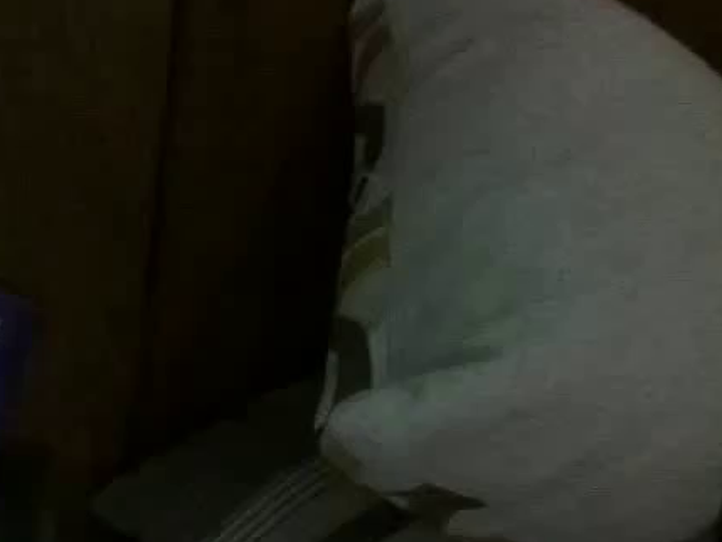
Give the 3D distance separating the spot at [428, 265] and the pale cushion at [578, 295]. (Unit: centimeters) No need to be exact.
8

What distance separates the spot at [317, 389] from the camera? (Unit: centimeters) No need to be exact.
85

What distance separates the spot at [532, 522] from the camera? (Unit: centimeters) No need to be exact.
62

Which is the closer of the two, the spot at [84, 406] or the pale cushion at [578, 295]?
pale cushion at [578, 295]

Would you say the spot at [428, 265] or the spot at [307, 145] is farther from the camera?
spot at [307, 145]

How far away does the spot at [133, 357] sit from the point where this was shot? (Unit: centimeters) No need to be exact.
82

